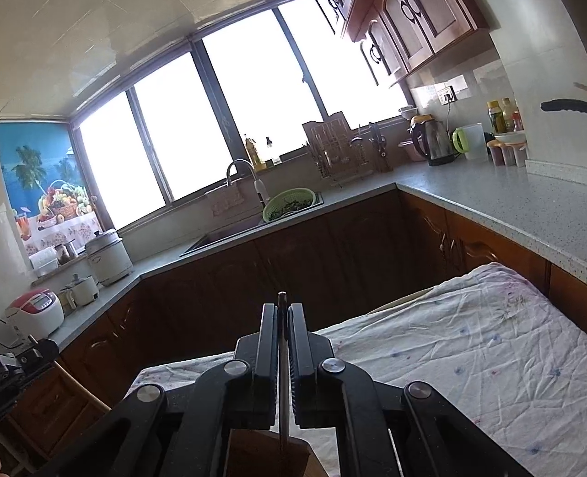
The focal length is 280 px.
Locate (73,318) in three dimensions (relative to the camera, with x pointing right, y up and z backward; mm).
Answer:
(-1048, -389, -1010)

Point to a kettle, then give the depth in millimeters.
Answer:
[433,144], 1196 millimeters

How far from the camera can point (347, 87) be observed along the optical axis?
5.831 feet

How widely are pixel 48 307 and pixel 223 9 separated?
2168mm

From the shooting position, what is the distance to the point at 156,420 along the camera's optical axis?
5.2cm

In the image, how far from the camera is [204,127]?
6.277ft

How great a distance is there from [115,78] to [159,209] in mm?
1238

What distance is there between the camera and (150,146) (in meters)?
1.938

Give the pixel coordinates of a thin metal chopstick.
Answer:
(283,405)

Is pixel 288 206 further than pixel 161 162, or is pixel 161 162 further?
pixel 161 162

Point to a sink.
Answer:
(246, 227)

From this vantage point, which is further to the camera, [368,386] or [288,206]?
[288,206]

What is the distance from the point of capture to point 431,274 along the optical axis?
43.14 inches

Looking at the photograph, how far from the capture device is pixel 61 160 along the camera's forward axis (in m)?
1.673

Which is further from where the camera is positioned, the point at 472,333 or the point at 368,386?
the point at 472,333

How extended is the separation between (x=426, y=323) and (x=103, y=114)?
2663 mm

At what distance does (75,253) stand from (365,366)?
6.581 feet

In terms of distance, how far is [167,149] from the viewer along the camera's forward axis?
1968 mm

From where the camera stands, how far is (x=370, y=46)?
4.390ft

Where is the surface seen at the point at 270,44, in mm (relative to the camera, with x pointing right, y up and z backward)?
(-153, 1424, -1714)
